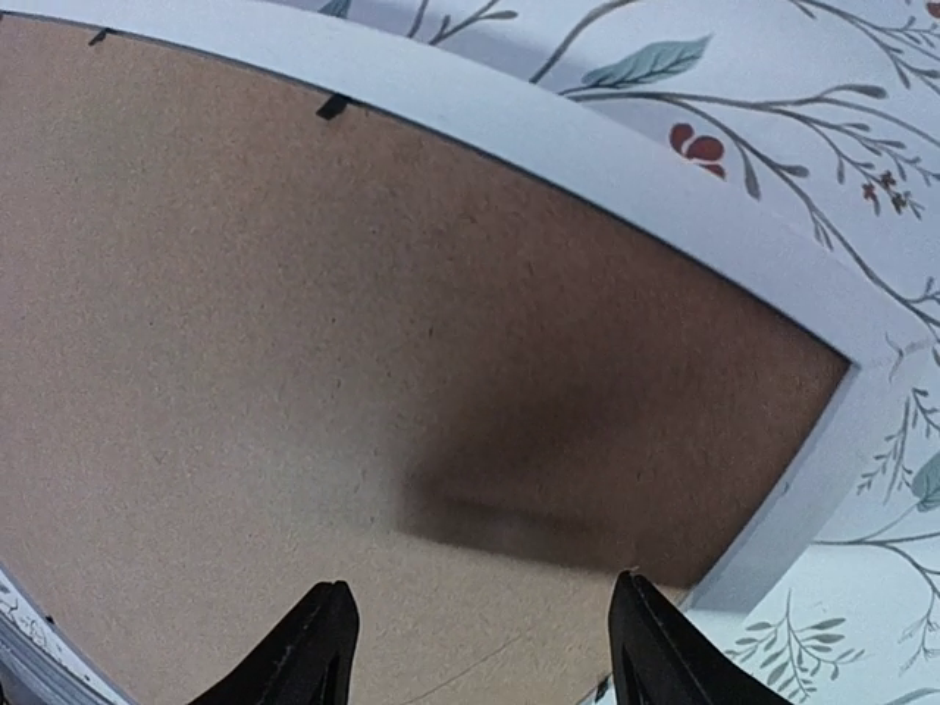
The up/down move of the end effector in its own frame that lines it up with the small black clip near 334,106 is 0.094 meters up.
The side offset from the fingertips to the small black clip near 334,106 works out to 0.032 meters to the left.
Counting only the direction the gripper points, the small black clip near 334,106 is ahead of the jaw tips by 0.052 meters.
